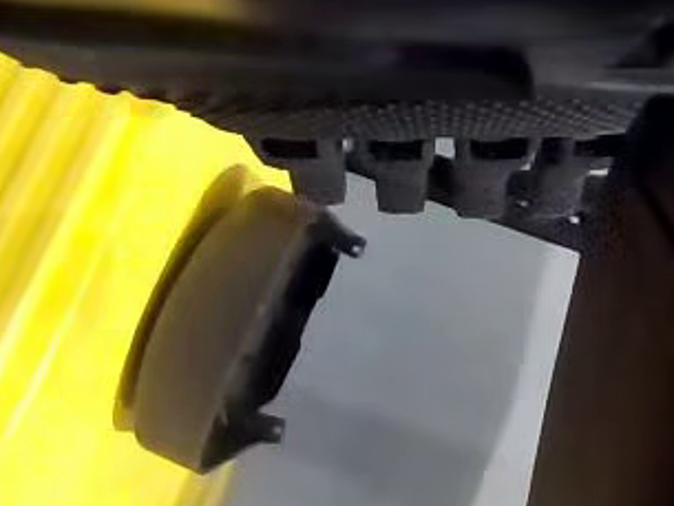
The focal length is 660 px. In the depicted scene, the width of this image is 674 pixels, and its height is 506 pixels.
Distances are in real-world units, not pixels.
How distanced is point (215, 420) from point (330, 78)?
9.24 inches

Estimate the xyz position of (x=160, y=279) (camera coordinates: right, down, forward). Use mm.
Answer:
(-68, 11, 275)

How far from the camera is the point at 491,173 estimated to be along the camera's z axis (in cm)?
9.9

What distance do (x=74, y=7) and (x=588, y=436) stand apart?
0.058m

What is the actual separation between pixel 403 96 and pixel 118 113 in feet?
0.488

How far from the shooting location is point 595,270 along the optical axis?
0.208 ft

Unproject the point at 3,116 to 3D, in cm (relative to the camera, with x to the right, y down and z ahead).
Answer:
(-8.9, -3.7, 19.6)

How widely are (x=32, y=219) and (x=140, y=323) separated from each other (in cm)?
8.6

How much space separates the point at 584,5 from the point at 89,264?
18.5 cm

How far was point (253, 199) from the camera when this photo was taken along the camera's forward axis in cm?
28.6

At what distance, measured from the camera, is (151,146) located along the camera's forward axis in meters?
0.212

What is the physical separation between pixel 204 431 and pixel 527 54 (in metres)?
0.248

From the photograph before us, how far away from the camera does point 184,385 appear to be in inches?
10.91

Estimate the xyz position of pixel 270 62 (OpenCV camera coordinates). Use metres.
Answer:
(-0.005, -0.016, 0.059)

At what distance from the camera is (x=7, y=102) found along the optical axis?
19.7 cm

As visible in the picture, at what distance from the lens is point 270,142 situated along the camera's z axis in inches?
3.74

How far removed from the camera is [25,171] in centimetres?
19.4

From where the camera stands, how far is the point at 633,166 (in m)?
0.060
